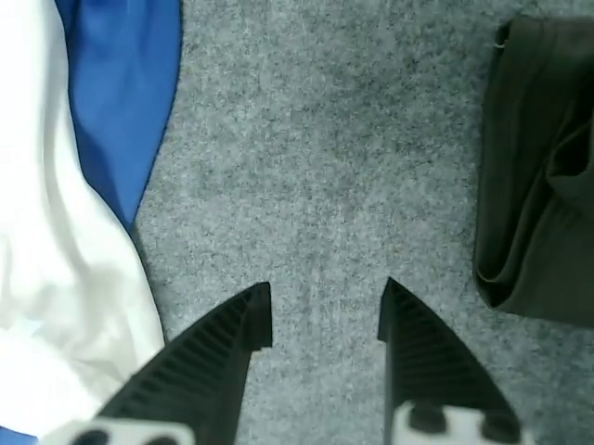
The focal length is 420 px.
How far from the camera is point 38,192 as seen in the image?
19.1cm

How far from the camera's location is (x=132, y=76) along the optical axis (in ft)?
0.643

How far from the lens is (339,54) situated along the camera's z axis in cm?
19.8

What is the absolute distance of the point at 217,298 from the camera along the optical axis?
231 mm

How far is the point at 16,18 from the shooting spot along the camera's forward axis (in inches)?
6.77

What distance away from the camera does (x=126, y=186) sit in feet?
0.702

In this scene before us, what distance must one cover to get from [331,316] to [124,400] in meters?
0.156

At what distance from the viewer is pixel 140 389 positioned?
0.284 ft

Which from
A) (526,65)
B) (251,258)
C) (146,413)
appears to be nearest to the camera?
(146,413)

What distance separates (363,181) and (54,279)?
0.521ft

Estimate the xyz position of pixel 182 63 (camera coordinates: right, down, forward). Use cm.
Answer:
(-5.5, -7.8, 20.4)

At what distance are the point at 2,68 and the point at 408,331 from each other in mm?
191

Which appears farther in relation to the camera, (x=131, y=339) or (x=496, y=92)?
(x=131, y=339)

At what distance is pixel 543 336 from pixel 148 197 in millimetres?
223

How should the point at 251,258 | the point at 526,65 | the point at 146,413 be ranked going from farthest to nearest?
the point at 251,258 → the point at 526,65 → the point at 146,413

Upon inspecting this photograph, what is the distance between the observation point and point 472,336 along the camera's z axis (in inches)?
8.94

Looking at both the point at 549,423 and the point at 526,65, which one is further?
the point at 549,423

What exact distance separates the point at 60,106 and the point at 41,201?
0.044 m

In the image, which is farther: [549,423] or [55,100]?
[549,423]

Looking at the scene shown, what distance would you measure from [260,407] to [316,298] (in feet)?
0.249

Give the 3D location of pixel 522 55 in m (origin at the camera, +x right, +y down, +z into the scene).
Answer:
(0.100, -0.074, 0.184)

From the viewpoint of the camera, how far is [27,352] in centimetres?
18.1

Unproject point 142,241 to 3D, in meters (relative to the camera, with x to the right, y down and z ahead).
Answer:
(-0.082, 0.010, 0.226)
